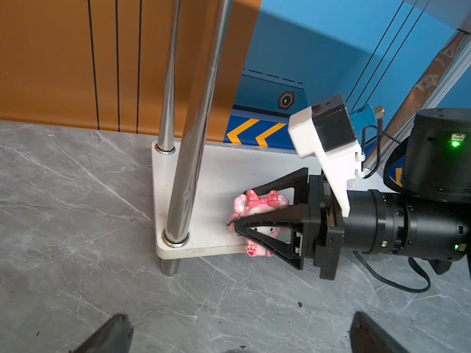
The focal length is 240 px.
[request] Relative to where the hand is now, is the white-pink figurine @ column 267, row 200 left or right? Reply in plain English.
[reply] I'm going with right.
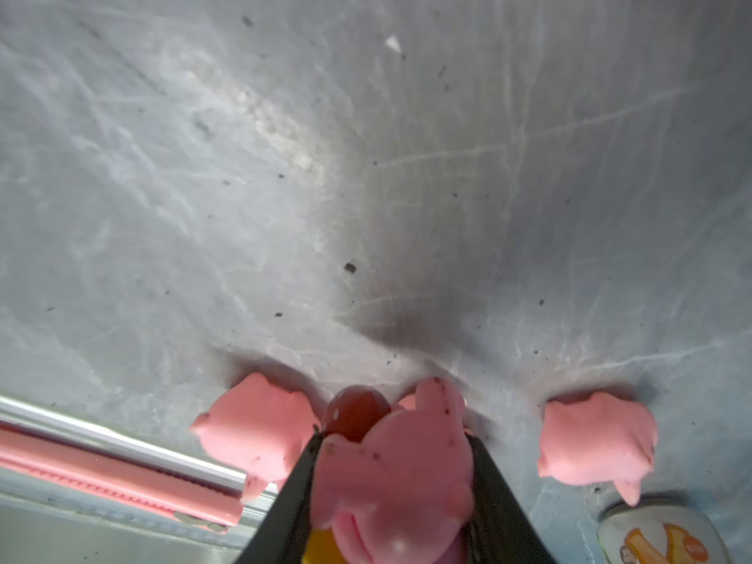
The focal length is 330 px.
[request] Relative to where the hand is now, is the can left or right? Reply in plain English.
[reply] I'm going with right.
